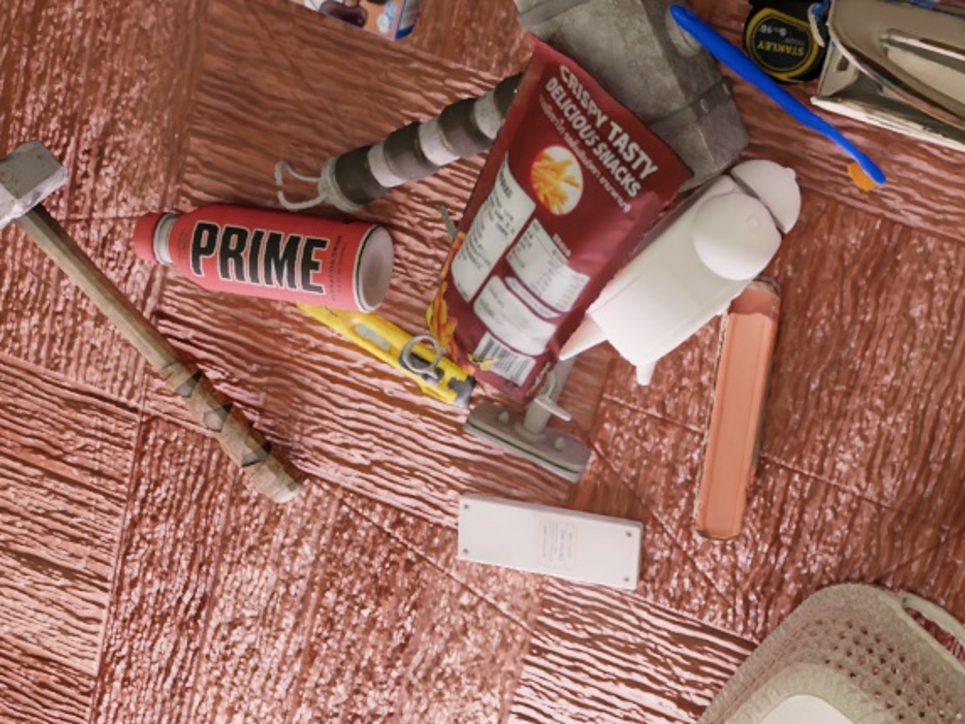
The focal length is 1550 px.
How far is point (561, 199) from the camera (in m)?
0.894
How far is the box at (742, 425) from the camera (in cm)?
103.2
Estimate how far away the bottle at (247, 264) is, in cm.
106.8
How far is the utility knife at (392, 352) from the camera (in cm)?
109.6
